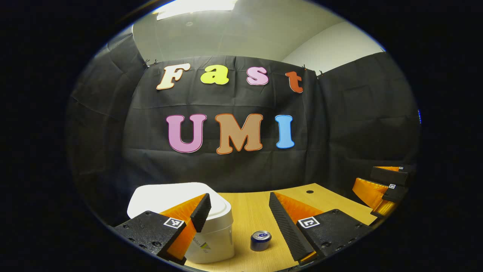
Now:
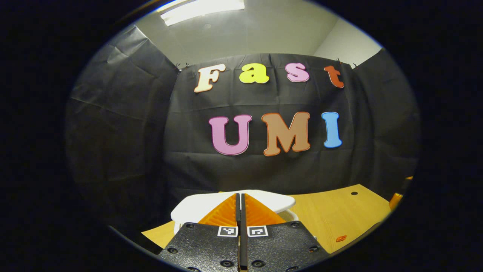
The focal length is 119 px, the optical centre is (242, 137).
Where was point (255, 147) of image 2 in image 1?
[208, 145]
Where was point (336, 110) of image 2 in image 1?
[290, 113]
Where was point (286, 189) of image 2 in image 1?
[241, 187]
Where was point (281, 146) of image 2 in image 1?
[234, 145]
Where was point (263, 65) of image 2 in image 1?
[226, 67]
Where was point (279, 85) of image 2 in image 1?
[236, 87]
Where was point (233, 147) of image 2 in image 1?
[188, 144]
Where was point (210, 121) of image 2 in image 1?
[167, 118]
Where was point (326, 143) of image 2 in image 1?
[278, 144]
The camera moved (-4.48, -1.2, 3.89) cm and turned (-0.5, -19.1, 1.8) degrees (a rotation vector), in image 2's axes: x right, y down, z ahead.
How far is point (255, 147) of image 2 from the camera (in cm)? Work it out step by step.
Match in image 1: (208, 145)
Lens distortion: small
Corrected for the turn = (208, 145) rotated by (0.5, 19.1, -1.8) degrees = (249, 144)
Disparity in x = 249 - 255 = -6 px, too small to triangulate
Depth ≈ 75.9 cm
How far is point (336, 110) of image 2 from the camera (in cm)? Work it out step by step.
Match in image 1: (290, 113)
Lens distortion: too large to triangulate
Depth ≈ 62.4 cm
